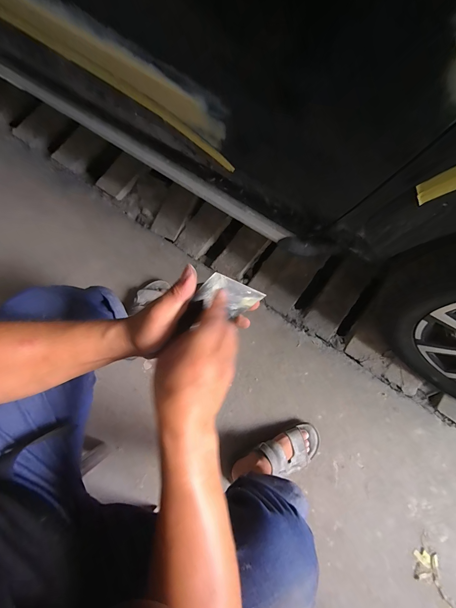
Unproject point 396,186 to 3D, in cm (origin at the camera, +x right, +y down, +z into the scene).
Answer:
(23.0, -15.7, 38.5)

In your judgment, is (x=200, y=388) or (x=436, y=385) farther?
(x=436, y=385)

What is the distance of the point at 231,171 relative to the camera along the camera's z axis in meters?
0.60

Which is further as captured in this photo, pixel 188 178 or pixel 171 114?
pixel 188 178

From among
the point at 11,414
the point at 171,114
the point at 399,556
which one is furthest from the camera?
the point at 399,556

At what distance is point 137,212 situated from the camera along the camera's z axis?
3.405 feet

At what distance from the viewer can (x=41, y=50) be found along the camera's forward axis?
61.4 centimetres

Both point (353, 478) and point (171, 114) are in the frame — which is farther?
point (353, 478)

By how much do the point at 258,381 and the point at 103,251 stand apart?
0.68 meters

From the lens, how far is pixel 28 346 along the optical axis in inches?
10.95

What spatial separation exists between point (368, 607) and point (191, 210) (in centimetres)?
128.3

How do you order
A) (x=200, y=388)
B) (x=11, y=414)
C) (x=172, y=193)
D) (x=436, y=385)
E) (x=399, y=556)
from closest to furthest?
(x=200, y=388), (x=11, y=414), (x=399, y=556), (x=436, y=385), (x=172, y=193)

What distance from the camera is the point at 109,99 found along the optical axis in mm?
641

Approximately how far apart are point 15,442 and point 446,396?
3.464 ft

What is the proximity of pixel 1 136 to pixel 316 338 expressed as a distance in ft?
4.43

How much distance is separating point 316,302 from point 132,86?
2.403ft

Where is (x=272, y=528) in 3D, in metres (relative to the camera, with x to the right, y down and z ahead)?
(0.051, 0.257, 0.287)

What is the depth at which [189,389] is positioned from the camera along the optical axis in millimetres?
233

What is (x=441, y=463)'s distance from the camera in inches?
28.74

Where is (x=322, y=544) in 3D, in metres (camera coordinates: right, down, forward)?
(0.249, 0.639, 0.667)

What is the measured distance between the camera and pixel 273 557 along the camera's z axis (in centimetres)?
26.4

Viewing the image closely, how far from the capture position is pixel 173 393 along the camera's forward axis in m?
0.23

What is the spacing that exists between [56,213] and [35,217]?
0.07 meters
